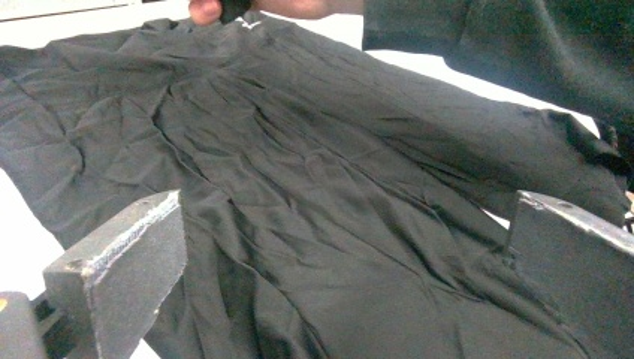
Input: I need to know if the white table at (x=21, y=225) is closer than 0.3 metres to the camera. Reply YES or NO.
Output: YES.
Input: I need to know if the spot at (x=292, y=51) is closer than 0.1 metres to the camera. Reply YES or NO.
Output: NO.
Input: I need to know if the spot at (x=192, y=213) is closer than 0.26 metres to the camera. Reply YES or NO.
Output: YES.
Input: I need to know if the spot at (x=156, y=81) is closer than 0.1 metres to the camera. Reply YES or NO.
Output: NO.
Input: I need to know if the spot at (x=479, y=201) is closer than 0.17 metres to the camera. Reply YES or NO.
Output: NO.
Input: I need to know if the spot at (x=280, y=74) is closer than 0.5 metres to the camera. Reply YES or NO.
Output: YES.
